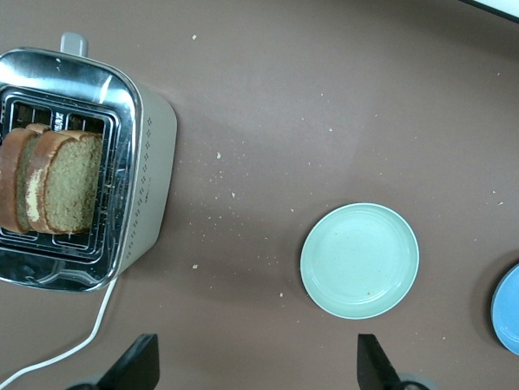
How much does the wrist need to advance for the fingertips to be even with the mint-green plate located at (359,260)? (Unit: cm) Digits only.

40.2

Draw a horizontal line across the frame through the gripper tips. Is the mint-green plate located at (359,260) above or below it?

above

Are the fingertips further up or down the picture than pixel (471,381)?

up

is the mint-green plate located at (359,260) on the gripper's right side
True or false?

true

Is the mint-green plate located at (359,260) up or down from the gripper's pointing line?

down

